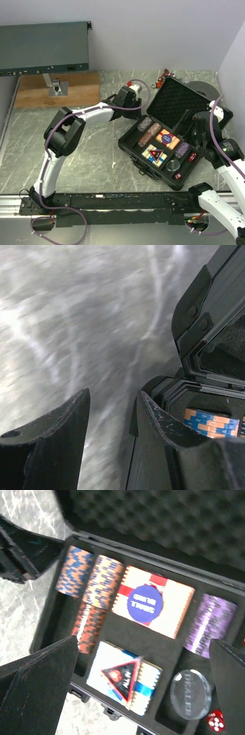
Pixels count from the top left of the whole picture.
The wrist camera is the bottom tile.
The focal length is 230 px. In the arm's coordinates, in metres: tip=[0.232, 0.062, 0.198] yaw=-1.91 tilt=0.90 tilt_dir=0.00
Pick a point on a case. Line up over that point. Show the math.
Case: at (48, 613)
Spot straight below the gripper: (189, 625)
Error right in the picture ≈ -0.218 m
Error up in the picture ≈ 0.012 m
Picture right, in the arm's axes = (cos(yaw), sin(yaw)) = (cos(-1.91), sin(-1.91)) = (-0.333, -0.943)
Picture up, in the arm's axes = (-sin(yaw), cos(yaw)) = (0.943, -0.333)
Move = error right × picture right + error up × picture up = -0.218 × (-0.333, -0.943) + 0.012 × (0.943, -0.333) = (0.084, 0.202) m
Goal = tip + move = (0.232, 0.062) + (0.084, 0.202) = (0.316, 0.264) m
Distance to move = √(0.084² + 0.202²) = 0.219 m
Already lined up (within 0.02 m)? 0.219 ≥ 0.02, so no
